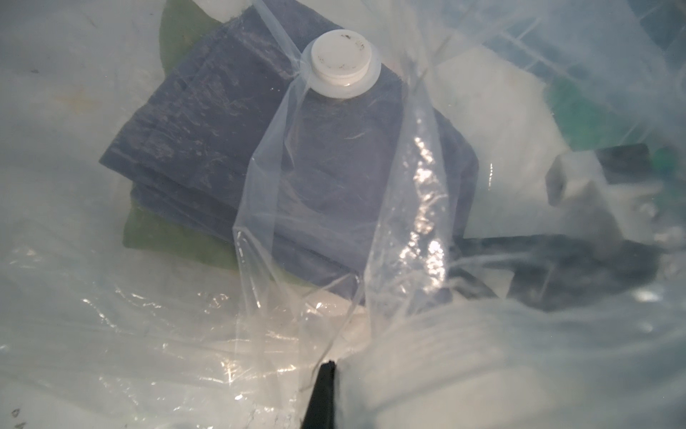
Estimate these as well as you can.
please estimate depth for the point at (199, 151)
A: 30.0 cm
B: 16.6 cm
B: 16.6 cm
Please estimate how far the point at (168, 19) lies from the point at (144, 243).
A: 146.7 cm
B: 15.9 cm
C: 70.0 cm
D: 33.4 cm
B: 15.9 cm
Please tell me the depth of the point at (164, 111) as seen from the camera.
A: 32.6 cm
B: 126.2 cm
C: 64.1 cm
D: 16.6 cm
D: 16.6 cm
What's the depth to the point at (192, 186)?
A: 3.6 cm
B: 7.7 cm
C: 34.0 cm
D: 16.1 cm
D: 16.1 cm
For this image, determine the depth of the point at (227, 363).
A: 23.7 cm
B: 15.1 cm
B: 15.1 cm
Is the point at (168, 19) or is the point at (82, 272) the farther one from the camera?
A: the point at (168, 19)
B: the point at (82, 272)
A: the point at (168, 19)
